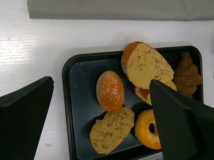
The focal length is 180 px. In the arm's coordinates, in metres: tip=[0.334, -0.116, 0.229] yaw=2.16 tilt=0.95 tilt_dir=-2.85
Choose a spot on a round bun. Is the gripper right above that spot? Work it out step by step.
Round bun: at (109, 91)
Spot straight below the gripper: (64, 71)
Gap right in the picture ≈ 0.081 m
Gap up in the picture ≈ -0.039 m
Picture right, in the arm's axes = (cos(yaw), sin(yaw)) = (cos(2.16), sin(2.16)) = (-0.556, 0.831)
Picture up, in the arm's axes = (-sin(yaw), cos(yaw)) = (-0.831, -0.556)
Move = gap right * picture right + gap up * picture up = 0.081 * (-0.556, 0.831) + (-0.039) * (-0.831, -0.556) = (-0.013, 0.089) m
Goal = tip + move = (0.334, -0.116) + (-0.013, 0.089) = (0.321, -0.027) m
Length of the move = sqrt((-0.013)^2 + 0.089^2) = 0.090 m
Lined up (within 0.02 m)? 0.090 >= 0.02, so no
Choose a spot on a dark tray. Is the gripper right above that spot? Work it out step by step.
Dark tray: at (81, 88)
Spot straight below the gripper: (64, 71)
Gap right in the picture ≈ 0.036 m
Gap up in the picture ≈ -0.036 m
Picture right, in the arm's axes = (cos(yaw), sin(yaw)) = (cos(2.16), sin(2.16)) = (-0.556, 0.831)
Picture up, in the arm's axes = (-sin(yaw), cos(yaw)) = (-0.831, -0.556)
Move = gap right * picture right + gap up * picture up = 0.036 * (-0.556, 0.831) + (-0.036) * (-0.831, -0.556) = (0.010, 0.050) m
Goal = tip + move = (0.334, -0.116) + (0.010, 0.050) = (0.344, -0.066) m
Length of the move = sqrt(0.010^2 + 0.050^2) = 0.051 m
Lined up (within 0.02 m)? 0.051 >= 0.02, so no
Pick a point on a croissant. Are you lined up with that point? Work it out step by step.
Croissant: at (186, 75)
Spot straight below the gripper: (64, 71)
Gap right in the picture ≈ 0.271 m
Gap up in the picture ≈ -0.012 m
Picture right, in the arm's axes = (cos(yaw), sin(yaw)) = (cos(2.16), sin(2.16)) = (-0.556, 0.831)
Picture up, in the arm's axes = (-sin(yaw), cos(yaw)) = (-0.831, -0.556)
Move = gap right * picture right + gap up * picture up = 0.271 * (-0.556, 0.831) + (-0.012) * (-0.831, -0.556) = (-0.141, 0.232) m
Goal = tip + move = (0.334, -0.116) + (-0.141, 0.232) = (0.193, 0.116) m
Length of the move = sqrt((-0.141)^2 + 0.232^2) = 0.271 m
Lined up (within 0.02 m)? 0.271 >= 0.02, so no
